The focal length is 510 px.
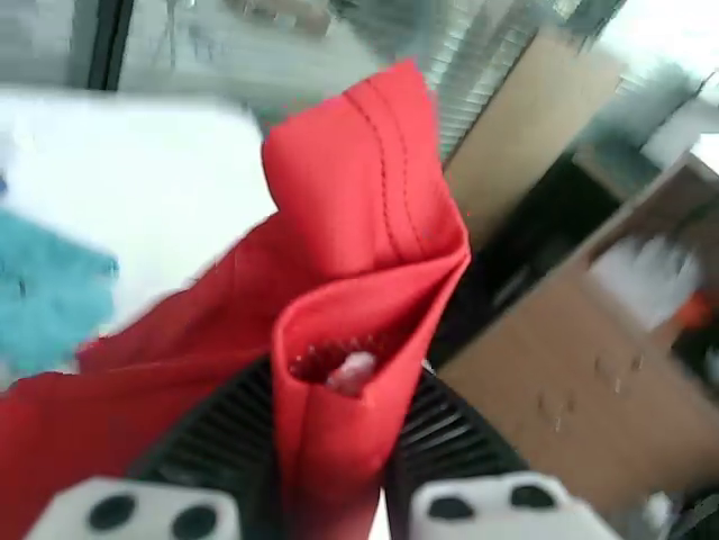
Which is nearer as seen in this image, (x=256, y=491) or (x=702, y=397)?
(x=256, y=491)

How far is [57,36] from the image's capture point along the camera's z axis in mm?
682

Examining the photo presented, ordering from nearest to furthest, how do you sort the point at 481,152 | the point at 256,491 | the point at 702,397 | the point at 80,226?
the point at 256,491 → the point at 80,226 → the point at 702,397 → the point at 481,152

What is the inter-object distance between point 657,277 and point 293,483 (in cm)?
121.9

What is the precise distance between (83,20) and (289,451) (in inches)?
31.21

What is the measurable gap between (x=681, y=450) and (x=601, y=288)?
370mm

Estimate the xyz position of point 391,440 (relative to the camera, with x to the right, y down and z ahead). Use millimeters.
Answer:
(4, 31, 94)

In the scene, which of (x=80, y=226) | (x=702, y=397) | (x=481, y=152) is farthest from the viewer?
(x=481, y=152)

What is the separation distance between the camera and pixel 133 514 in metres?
0.07

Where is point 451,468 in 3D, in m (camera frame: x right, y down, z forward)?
(0.014, 0.034, 0.086)

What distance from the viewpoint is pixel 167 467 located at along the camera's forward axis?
0.08 m

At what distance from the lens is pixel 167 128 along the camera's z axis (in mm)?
593

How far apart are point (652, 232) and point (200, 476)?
1.29m

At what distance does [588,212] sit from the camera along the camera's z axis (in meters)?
1.68

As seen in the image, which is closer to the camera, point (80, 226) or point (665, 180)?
point (80, 226)

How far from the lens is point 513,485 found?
0.257 feet

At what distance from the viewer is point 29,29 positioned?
656mm

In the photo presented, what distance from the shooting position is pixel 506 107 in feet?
4.69

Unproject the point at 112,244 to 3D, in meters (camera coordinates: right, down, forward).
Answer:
(-0.230, -0.023, 0.453)

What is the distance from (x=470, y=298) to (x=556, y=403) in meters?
0.69

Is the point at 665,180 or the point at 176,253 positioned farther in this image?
the point at 665,180

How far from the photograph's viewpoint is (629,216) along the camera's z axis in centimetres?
111.2

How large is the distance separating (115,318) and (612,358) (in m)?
1.05
